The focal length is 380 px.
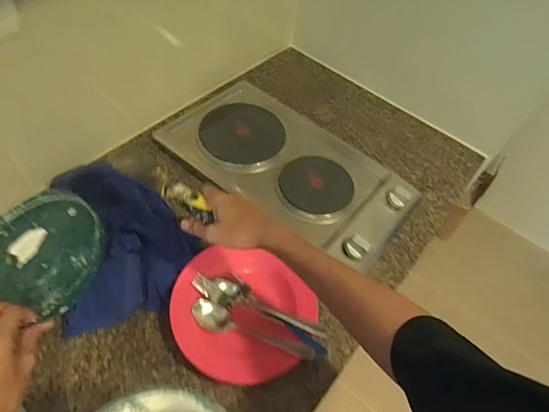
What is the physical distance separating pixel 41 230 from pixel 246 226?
26.6cm

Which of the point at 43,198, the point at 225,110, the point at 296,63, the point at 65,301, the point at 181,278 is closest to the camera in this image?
the point at 65,301

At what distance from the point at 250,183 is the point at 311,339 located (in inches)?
12.57

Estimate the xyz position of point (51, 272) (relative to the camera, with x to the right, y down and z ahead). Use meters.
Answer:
(-0.265, 0.079, 0.447)

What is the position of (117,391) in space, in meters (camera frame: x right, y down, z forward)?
(-0.214, 0.252, 0.511)

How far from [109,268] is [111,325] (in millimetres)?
84

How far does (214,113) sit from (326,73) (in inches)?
13.27

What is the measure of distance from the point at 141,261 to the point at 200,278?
3.80 inches

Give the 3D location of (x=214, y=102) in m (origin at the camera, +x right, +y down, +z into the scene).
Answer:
(-0.135, -0.231, 0.839)

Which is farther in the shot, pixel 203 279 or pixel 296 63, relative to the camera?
pixel 296 63

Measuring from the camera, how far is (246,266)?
62.0cm

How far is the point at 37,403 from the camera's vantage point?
489 millimetres

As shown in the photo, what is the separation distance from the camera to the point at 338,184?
74.6 cm

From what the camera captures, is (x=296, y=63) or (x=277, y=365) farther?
(x=296, y=63)

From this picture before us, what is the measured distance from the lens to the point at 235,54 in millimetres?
1020

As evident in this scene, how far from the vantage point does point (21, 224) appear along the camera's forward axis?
1.660 feet

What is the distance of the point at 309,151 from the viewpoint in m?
0.782

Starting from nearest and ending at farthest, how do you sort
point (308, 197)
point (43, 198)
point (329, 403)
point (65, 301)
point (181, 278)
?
point (65, 301) → point (43, 198) → point (181, 278) → point (308, 197) → point (329, 403)

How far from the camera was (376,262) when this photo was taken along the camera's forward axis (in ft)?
2.172

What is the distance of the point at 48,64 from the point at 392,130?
718mm

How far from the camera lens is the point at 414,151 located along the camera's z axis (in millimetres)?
841

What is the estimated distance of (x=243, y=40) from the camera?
39.40 inches

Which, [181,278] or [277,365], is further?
[181,278]
